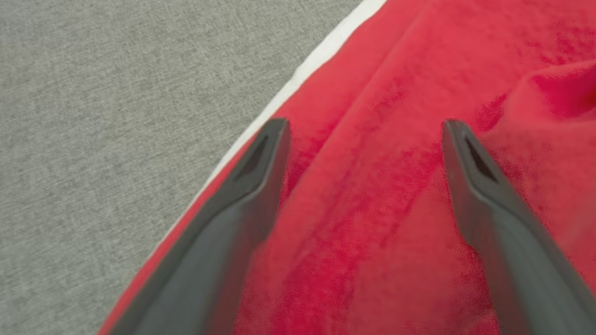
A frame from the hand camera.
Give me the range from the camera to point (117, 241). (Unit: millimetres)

~140 millimetres.

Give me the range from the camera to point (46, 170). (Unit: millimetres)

~150 millimetres.

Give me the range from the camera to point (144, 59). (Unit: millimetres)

~161 millimetres.

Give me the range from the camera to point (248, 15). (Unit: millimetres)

~165 millimetres.

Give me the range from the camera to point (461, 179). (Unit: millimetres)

~81 millimetres.

